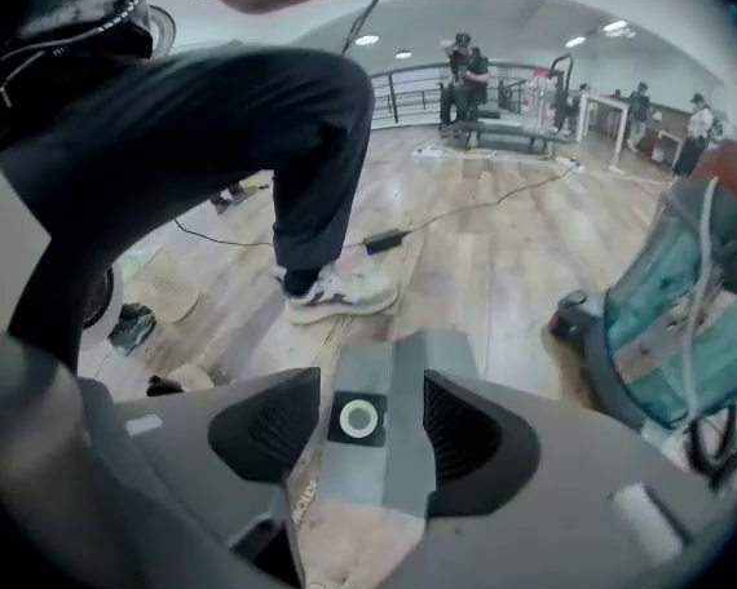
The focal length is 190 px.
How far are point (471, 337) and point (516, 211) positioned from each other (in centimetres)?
63.0

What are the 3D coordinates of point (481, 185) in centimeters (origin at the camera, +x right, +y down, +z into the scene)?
(59.1, -56.0, 82.9)

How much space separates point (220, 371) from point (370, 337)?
0.410 m

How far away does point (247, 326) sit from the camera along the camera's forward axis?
0.523 metres

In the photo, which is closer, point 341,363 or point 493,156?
point 341,363

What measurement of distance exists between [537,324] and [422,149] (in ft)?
5.916

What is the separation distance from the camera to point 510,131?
3.328ft

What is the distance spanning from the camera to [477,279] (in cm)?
47.4

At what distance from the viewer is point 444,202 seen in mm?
776

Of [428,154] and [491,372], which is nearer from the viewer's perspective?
[491,372]

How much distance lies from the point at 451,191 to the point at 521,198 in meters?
0.338

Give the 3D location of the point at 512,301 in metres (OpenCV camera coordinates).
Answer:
(0.348, 0.023, 0.407)

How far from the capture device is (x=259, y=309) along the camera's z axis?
559 millimetres

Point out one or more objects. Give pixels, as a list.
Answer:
- folded grey-and-beige dust bag [357, 469]

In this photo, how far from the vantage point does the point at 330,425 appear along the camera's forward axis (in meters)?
0.320

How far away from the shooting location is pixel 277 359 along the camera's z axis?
1.423 feet

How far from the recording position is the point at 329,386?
374 millimetres

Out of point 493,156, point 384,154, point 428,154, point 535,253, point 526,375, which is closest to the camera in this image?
point 526,375
